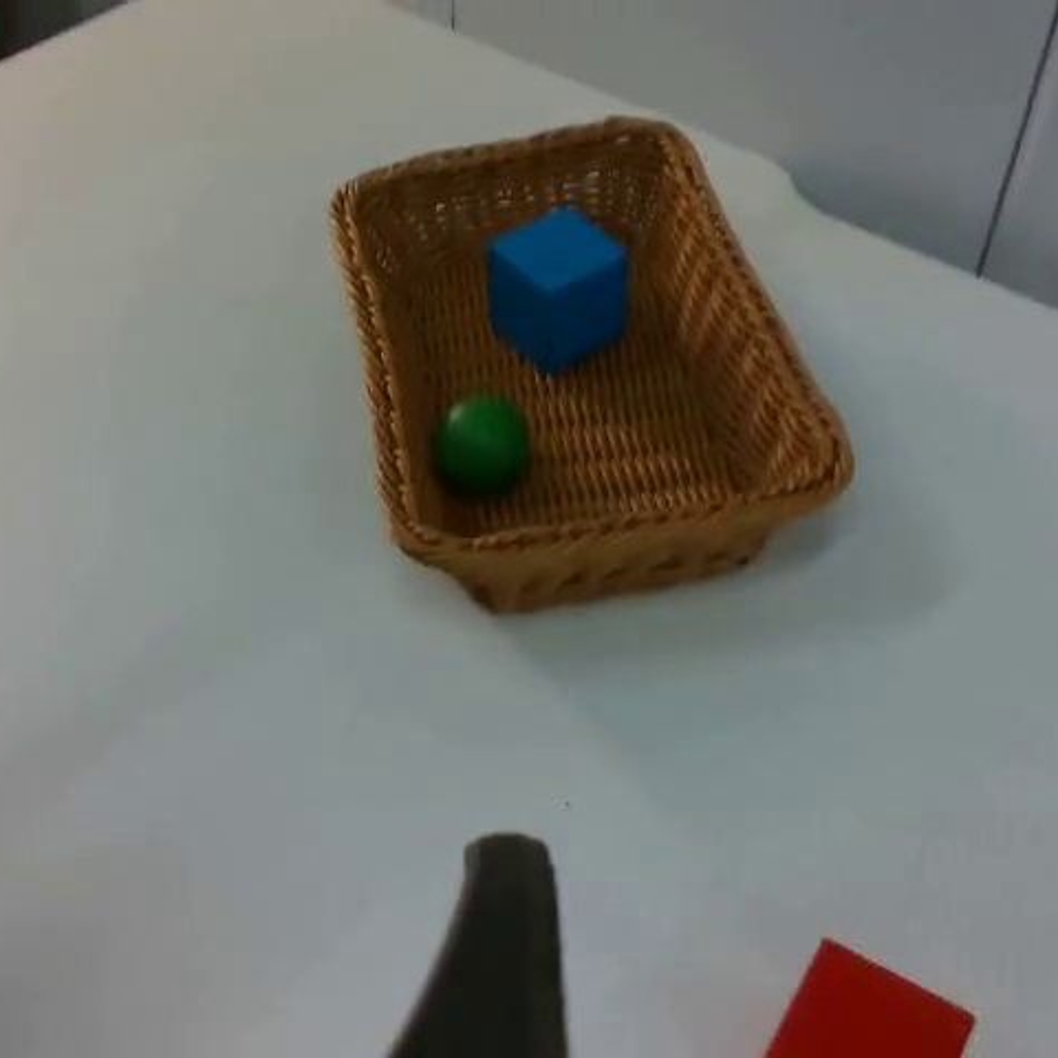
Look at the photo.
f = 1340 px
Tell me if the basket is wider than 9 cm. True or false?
true
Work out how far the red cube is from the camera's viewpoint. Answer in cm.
40.9
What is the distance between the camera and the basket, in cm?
55.7
